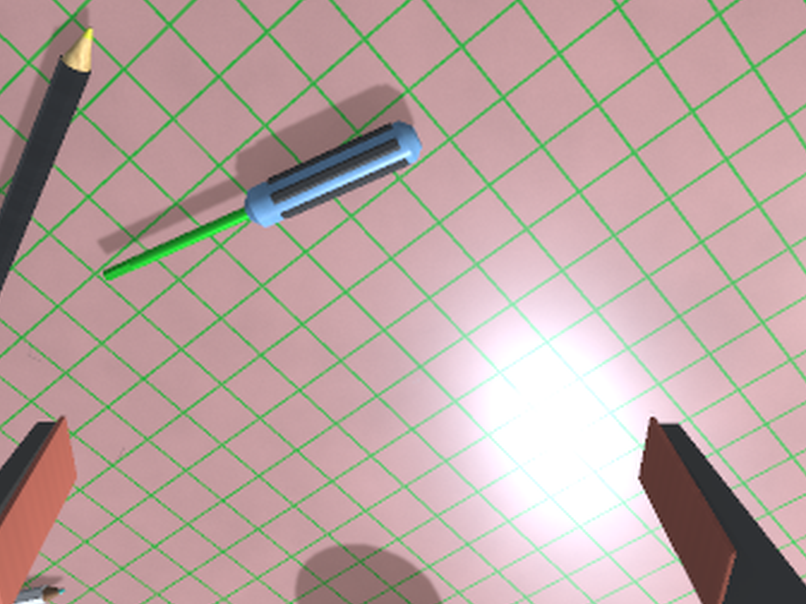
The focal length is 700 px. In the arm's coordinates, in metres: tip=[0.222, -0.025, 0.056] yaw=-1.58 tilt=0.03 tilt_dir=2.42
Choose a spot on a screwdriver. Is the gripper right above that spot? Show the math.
Screwdriver: pixel (301, 188)
Where the gripper would land: (364, 218)
Error right in the image ≈ -0.018 m
Error up in the image ≈ 0.016 m
Image right, in the arm's axes = (cos(yaw), sin(yaw)) = (cos(-1.58), sin(-1.58)) = (-0.009, -1.000)
Image up, in the arm's axes = (-sin(yaw), cos(yaw)) = (1.000, -0.009)
Move = error right × image right + error up × image up = -0.018 × (-0.009, -1.000) + 0.016 × (1.000, -0.009) = (0.016, 0.018) m
Goal = tip + move = (0.222, -0.025) + (0.016, 0.018) = (0.238, -0.007) m
Distance to move = √(0.016² + 0.018²) = 0.024 m
Lined up (within 0.02 m)? 0.024 ≥ 0.02, so no
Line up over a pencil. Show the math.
Pencil: pixel (20, 200)
Where the gripper would land: (364, 218)
Error right in the image ≈ -0.104 m
Error up in the image ≈ 0.009 m
Image right, in the arm's axes = (cos(yaw), sin(yaw)) = (cos(-1.58), sin(-1.58)) = (-0.009, -1.000)
Image up, in the arm's axes = (-sin(yaw), cos(yaw)) = (1.000, -0.009)
Move = error right × image right + error up × image up = -0.104 × (-0.009, -1.000) + 0.009 × (1.000, -0.009) = (0.010, 0.104) m
Goal = tip + move = (0.222, -0.025) + (0.010, 0.104) = (0.232, 0.079) m
Distance to move = √(0.010² + 0.104²) = 0.104 m
Lined up before the move (within 0.02 m)? 0.104 ≥ 0.02, so no
